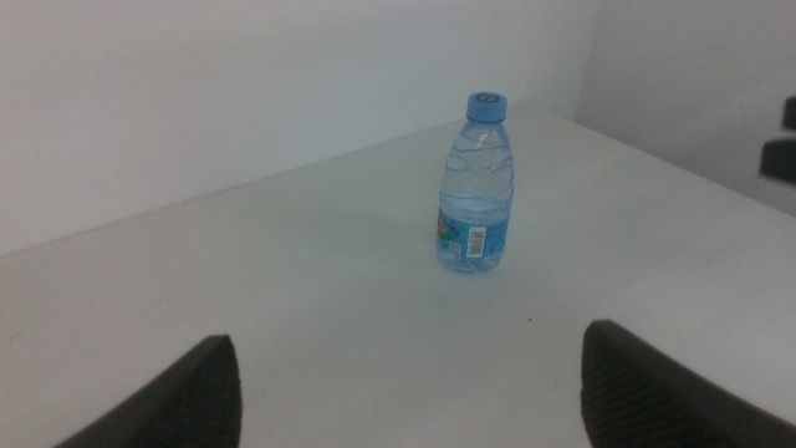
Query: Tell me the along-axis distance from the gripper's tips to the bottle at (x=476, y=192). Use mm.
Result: 354
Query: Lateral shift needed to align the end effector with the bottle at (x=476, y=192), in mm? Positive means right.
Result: 64
